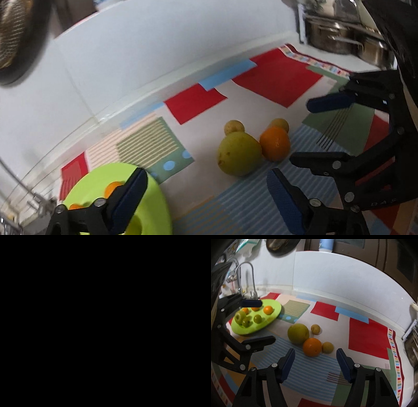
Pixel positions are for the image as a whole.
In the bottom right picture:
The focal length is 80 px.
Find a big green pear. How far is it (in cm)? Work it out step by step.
Location: (298, 334)
Opposite edges: (290, 341), (305, 325)
Size in the image = √((305 - 290)² + (341 - 325)²) = 22 px
True size ≈ 4.9 cm
Depth = focal length × true size / size in the image = 80 × 4.9 / 22 = 17.8 cm
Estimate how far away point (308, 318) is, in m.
0.272
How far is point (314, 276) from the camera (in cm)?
29.7
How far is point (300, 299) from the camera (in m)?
0.348
